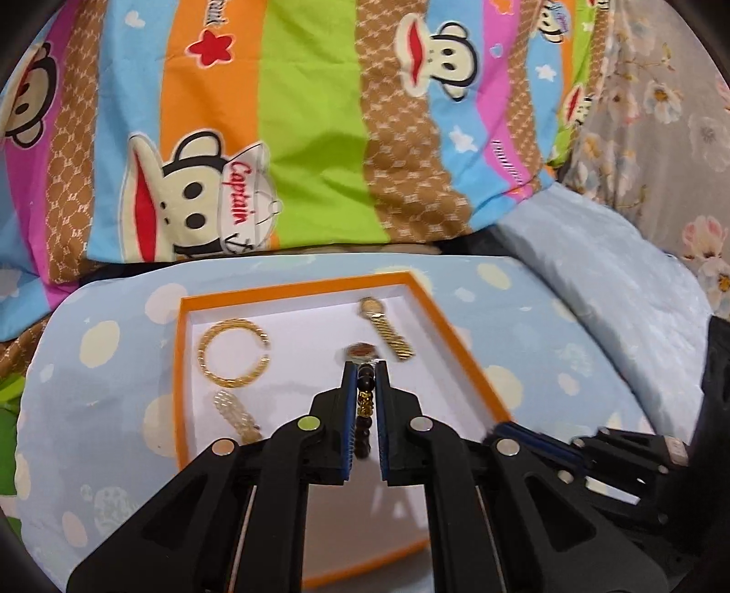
camera-to-point at (149, 165) distance (cm)	22.1
camera-to-point at (143, 274) distance (cm)	23.5
camera-to-point at (495, 343) distance (cm)	25.8
camera-to-point at (392, 399) distance (cm)	9.2
camera-to-point at (586, 165) distance (cm)	75.8
camera-to-point at (529, 250) distance (cm)	37.1
